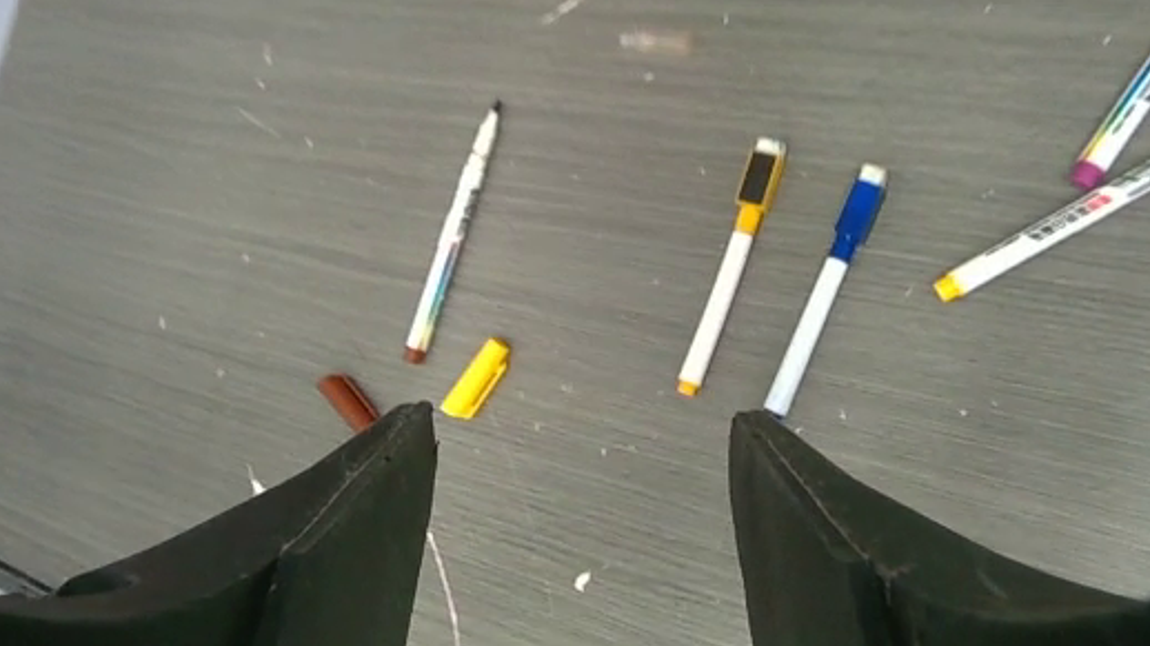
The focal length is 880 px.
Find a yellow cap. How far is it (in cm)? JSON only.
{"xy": [487, 367], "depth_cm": 40.5}
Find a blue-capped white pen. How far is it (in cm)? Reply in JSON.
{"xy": [866, 194], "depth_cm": 34.5}
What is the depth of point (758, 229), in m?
0.37
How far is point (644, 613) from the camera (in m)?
0.37
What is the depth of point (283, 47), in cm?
49.5
